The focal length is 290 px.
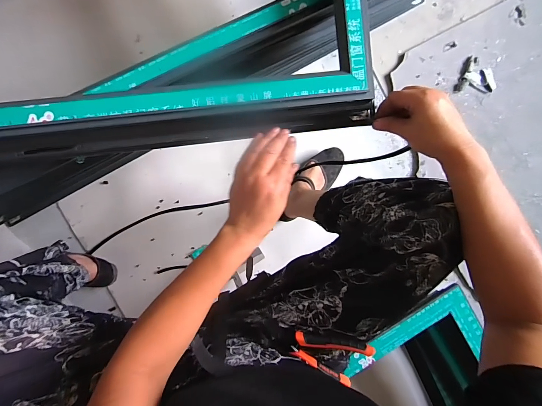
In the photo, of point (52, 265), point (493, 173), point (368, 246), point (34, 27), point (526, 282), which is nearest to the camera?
point (526, 282)

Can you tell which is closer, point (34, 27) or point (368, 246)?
point (368, 246)

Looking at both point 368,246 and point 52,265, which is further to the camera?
point 52,265

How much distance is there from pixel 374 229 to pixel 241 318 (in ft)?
0.855

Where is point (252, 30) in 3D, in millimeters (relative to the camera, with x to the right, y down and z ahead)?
(-28, -261, 455)

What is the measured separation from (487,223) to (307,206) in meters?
0.417

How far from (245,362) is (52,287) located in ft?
1.469

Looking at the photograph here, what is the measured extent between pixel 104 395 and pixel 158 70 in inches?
16.52

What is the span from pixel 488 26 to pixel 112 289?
1.348 meters

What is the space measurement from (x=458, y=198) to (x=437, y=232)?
49 mm

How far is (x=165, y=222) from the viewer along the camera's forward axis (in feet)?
2.716

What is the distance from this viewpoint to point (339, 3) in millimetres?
396

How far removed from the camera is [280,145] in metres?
0.404

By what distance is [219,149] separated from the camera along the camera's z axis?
806 mm

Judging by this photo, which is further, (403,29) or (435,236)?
(403,29)

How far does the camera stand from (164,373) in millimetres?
346

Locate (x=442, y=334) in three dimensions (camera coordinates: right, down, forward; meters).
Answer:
(0.411, 0.316, 0.697)

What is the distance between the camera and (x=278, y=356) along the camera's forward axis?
1.375 ft

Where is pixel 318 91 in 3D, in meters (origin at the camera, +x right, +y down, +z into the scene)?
(0.062, -0.146, 0.392)

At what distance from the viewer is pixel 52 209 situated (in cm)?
83.7

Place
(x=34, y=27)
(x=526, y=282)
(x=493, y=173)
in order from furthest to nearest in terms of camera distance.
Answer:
(x=34, y=27), (x=493, y=173), (x=526, y=282)

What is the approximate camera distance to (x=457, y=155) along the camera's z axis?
1.175 ft

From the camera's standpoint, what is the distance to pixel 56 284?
595 mm
